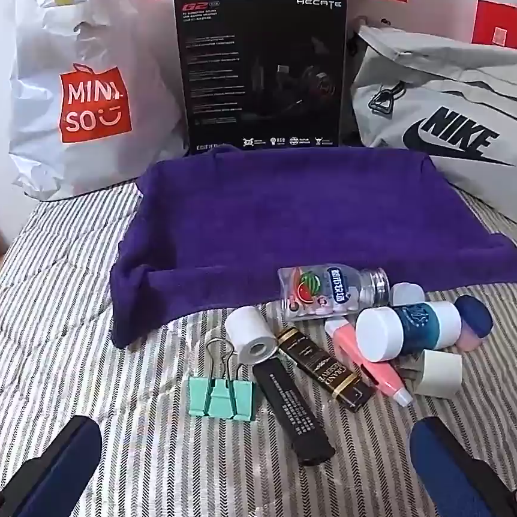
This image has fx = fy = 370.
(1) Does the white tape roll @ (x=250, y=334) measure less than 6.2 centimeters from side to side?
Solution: yes
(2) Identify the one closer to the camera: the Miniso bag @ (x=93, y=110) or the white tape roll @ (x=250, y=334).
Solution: Closer: the white tape roll
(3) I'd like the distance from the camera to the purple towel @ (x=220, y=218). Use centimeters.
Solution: Its depth is about 36.8 centimeters.
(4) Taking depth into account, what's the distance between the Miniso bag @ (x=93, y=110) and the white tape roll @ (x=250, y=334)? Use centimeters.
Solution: Around 30.9 centimeters.
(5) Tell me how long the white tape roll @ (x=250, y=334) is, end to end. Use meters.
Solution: Probably 0.041 meters.
